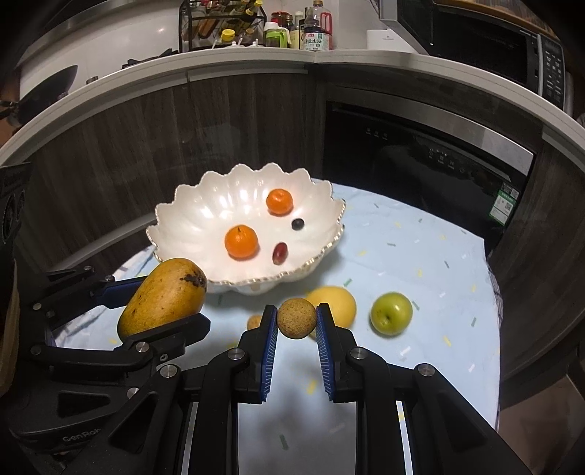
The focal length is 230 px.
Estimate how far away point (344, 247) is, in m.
0.338
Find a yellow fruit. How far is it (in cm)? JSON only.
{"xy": [171, 294], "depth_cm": 11.1}
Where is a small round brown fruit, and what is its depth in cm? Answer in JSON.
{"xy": [297, 314], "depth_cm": 11.0}
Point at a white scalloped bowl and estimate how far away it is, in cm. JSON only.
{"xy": [192, 226], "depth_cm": 34.7}
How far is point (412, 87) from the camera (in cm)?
35.4
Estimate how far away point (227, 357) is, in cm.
7.6
